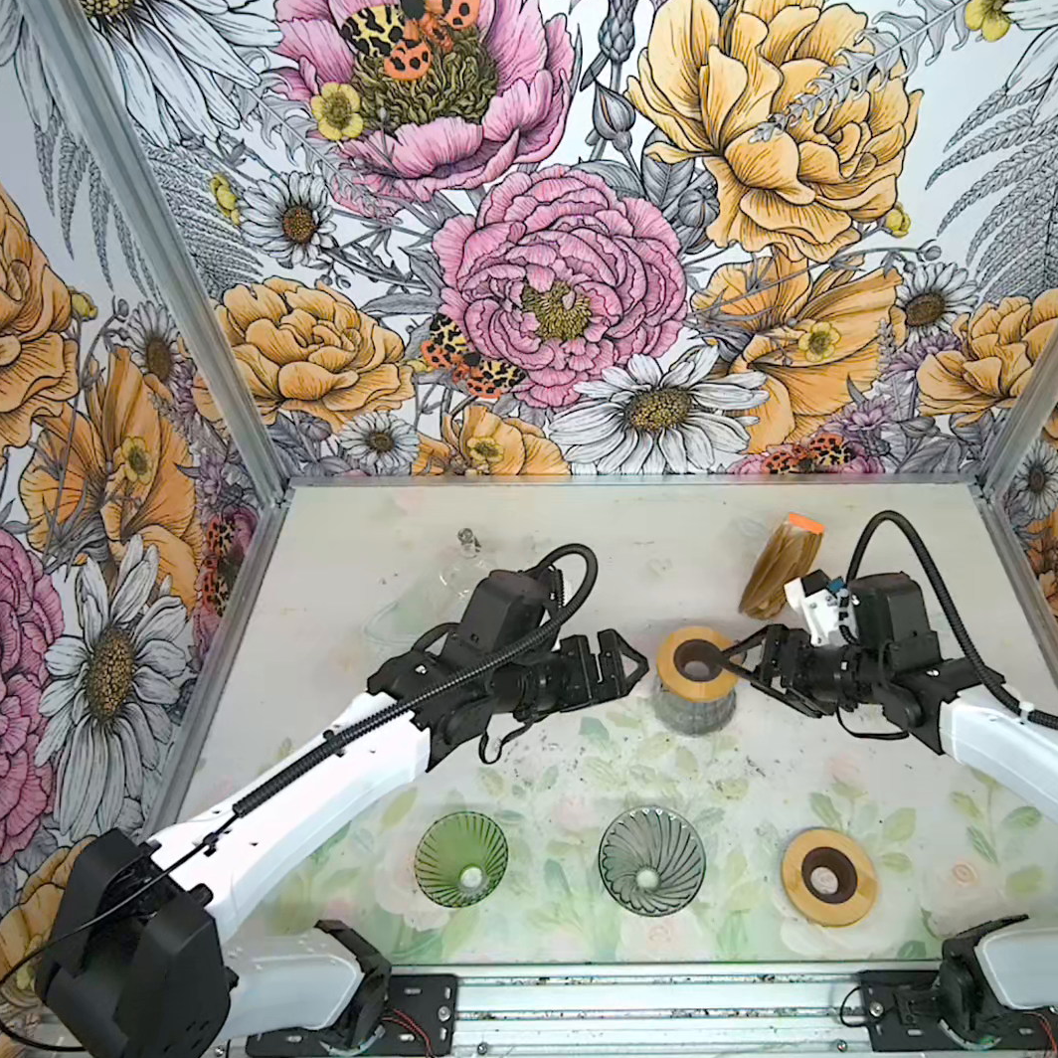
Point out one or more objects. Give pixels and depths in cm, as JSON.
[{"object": "grey glass dripper", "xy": [652, 861], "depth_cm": 83.0}, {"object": "green glass dripper", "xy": [462, 857], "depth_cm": 81.8}]
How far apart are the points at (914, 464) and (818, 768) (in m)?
0.607
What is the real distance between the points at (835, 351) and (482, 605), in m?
0.737
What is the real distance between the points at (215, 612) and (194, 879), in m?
0.768
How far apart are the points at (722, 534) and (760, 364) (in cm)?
26.5
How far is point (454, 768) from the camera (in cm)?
93.3
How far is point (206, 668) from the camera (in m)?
1.073
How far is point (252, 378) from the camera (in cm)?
113.4
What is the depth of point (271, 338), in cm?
108.4
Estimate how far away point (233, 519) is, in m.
1.169
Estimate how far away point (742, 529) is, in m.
1.192
